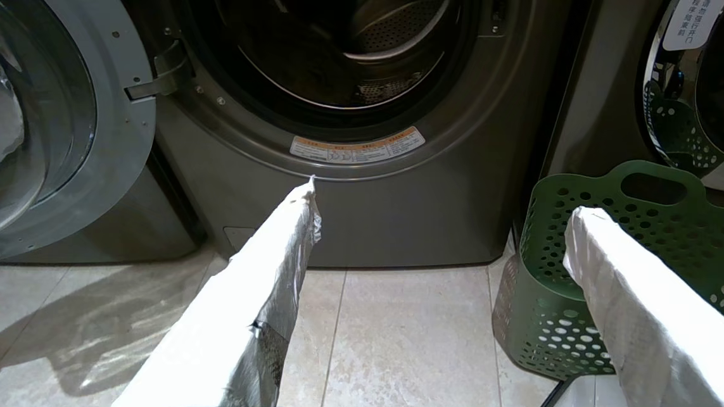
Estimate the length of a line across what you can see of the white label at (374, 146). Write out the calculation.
Actual size ≈ 24.5 cm
Edges: (290, 153), (424, 142)
Size in pixels = √((424 − 290)² + (153 − 142)²) = 134 px
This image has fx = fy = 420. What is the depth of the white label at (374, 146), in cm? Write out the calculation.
Depth = focal length × actual size ÷ size in pixels = 420 × 24.5 ÷ 134 = 76.8 cm
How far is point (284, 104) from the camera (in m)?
0.745
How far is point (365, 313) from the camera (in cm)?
92.1
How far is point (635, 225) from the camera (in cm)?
75.5
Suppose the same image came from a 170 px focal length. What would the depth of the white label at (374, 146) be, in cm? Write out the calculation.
Depth = focal length × actual size ÷ size in pixels = 170 × 24.5 ÷ 134 = 31.1 cm
